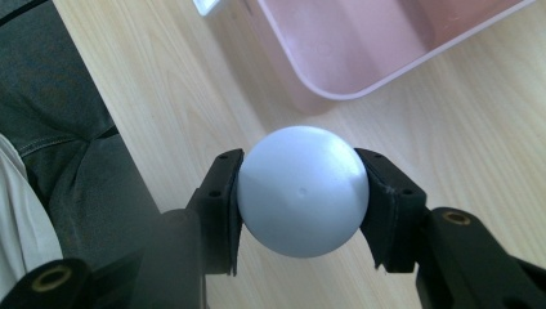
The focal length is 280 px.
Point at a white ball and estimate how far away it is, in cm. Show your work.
Position in the image: (301, 180)
Edge pixels: (237, 191), (368, 191)
Size in the image = 368 - 237 = 131 px
Real size ≈ 4.0 cm
Distance from the camera = focal length · real size / size in the image = 280 · 4.0 / 131 = 8.5 cm
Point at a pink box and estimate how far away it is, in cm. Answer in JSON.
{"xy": [344, 44], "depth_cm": 25.9}
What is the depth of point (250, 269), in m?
0.274
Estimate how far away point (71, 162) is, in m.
0.363
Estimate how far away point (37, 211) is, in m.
0.327
